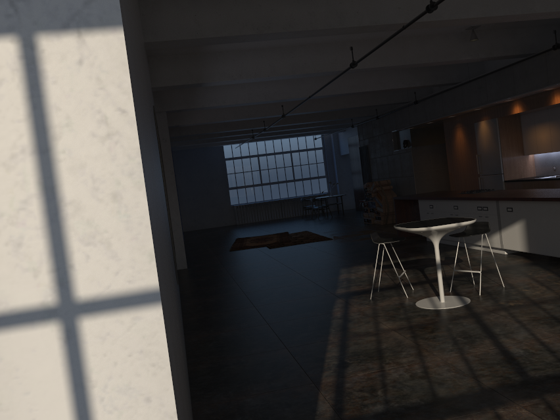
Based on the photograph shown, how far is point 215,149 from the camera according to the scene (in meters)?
25.9

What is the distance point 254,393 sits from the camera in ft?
15.1

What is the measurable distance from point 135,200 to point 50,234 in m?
0.20

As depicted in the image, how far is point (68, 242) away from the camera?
1.29m

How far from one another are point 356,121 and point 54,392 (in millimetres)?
20609

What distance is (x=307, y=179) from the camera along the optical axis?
2683 cm

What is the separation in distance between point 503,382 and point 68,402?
3.63 metres

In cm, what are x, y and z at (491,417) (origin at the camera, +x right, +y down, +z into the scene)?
(133, 130, 362)

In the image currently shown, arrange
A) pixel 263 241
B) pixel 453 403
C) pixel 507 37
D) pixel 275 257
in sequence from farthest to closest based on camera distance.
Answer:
pixel 263 241, pixel 275 257, pixel 507 37, pixel 453 403

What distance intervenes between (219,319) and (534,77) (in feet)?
24.2

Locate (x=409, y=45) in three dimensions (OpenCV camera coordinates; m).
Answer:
(2.35, -3.00, 10.60)

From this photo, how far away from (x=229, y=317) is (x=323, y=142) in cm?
2015

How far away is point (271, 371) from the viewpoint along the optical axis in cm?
509

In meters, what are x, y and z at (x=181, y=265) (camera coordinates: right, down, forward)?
(-2.17, 1.24, 12.89)

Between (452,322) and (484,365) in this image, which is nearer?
(484,365)

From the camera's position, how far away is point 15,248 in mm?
1271

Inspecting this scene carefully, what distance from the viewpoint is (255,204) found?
26.1 m

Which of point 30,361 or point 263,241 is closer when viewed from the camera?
point 30,361

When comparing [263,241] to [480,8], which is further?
[263,241]

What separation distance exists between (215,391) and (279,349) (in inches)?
43.3

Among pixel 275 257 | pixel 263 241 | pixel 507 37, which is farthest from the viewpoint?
pixel 263 241

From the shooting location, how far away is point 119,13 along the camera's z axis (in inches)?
51.2

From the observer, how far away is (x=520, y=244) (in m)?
8.91
